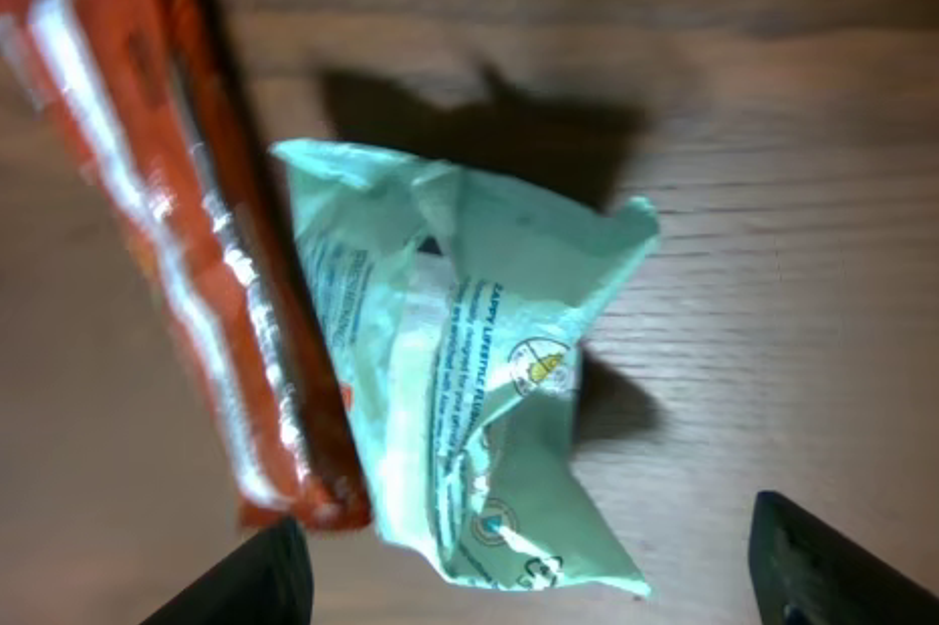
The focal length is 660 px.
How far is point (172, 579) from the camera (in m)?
0.29
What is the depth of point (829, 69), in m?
0.12
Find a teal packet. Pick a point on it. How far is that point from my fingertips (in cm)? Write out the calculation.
Where the fingertips would meet: at (508, 560), depth ≈ 9.5 cm
Teal packet: at (468, 271), depth ≈ 11.8 cm
Forward = object depth - fingertip depth = 11.8 - 9.5 = 2.3 cm
Right of the fingertips ≈ -0.7 cm
Down from the fingertips ≈ -4.4 cm
Distance = √(forward² + right² + down²) = √(2.3² + (-0.7)² + (-4.4)²) = 5.0 cm
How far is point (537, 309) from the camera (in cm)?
11.6
